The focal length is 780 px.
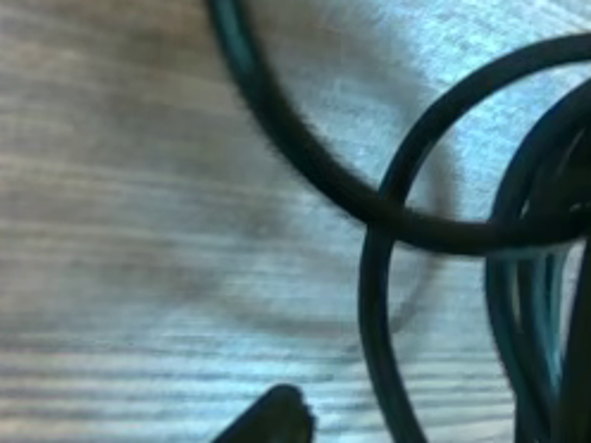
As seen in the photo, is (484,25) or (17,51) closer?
(17,51)

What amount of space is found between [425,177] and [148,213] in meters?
0.071

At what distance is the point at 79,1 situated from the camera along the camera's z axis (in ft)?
0.477

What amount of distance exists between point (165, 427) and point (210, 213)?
5.5cm

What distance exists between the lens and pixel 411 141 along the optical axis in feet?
0.617

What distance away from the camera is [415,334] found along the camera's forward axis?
225mm

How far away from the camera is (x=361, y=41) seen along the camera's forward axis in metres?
0.175

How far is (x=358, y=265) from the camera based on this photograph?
20.3cm

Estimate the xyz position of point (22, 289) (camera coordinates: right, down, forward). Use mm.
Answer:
(-51, 13, 165)

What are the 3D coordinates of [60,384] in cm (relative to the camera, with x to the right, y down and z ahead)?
(-4.7, 3.4, 17.8)

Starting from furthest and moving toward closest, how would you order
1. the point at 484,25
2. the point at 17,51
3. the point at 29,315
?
1. the point at 484,25
2. the point at 29,315
3. the point at 17,51

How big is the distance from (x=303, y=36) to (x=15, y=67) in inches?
2.21

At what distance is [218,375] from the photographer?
0.197 metres

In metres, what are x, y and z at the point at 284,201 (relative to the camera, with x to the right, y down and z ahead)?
(-0.002, -0.005, 0.184)

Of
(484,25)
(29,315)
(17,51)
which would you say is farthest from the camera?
(484,25)

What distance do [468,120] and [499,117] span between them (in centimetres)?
1.1

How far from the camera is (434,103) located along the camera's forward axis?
0.617 ft

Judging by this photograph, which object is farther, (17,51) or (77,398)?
(77,398)

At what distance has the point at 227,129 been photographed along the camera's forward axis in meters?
0.169

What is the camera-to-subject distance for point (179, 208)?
0.172 meters

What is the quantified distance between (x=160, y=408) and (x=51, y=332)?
0.115 ft

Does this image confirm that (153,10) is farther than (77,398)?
No
